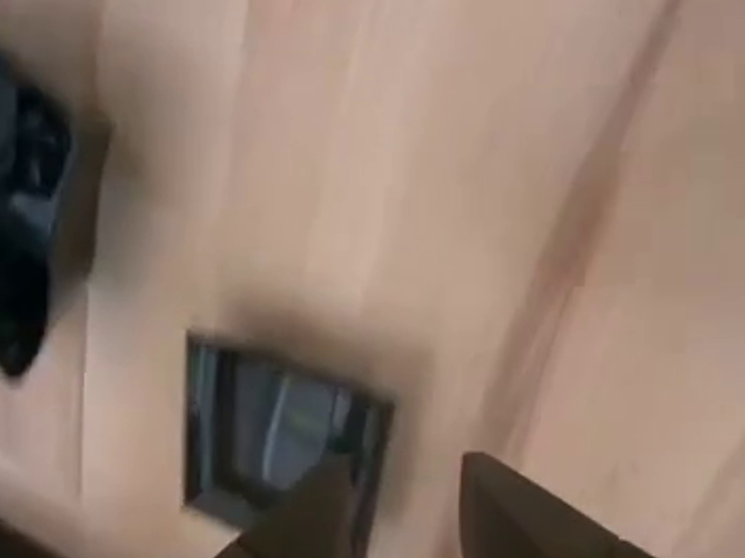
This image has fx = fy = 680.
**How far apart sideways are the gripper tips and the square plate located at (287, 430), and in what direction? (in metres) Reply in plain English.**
For the fingers to line up with the square plate located at (287, 430), the hand should shift 0.028 metres left.

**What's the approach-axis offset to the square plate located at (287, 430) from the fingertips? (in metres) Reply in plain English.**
To be level with the square plate located at (287, 430), the gripper must still advance 0.081 metres.

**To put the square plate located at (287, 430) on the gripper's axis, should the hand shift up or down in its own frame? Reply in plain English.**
In the tool frame, the vertical direction toward the square plate located at (287, 430) is down.

